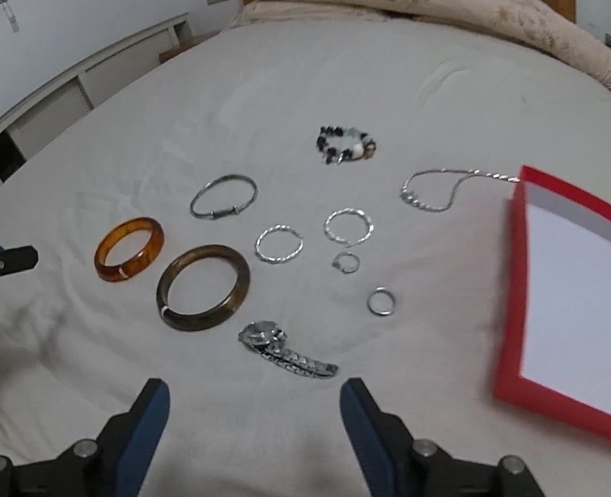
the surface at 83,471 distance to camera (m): 0.049
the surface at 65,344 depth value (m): 0.218
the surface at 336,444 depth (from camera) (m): 0.157
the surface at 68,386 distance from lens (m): 0.190
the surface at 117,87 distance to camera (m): 1.421
